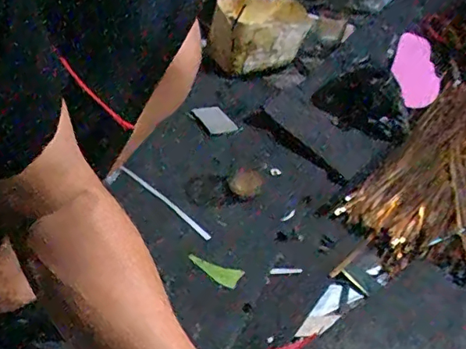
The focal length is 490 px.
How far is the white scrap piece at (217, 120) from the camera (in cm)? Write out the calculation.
Edges: (190, 111), (238, 129)
True size: about 9.1 cm
Size in the image = sqrt((238 - 190)^2 + (129 - 111)^2) = 51 px
Distance = focal length * true size / size in the image = 490 * 9.1 / 51 = 87.4 cm
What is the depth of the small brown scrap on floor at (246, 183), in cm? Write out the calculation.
Edges: (227, 182), (264, 182)
True size: about 5.9 cm
Size in the image = 264 - 227 = 37 px
Distance = focal length * true size / size in the image = 490 * 5.9 / 37 = 78.1 cm
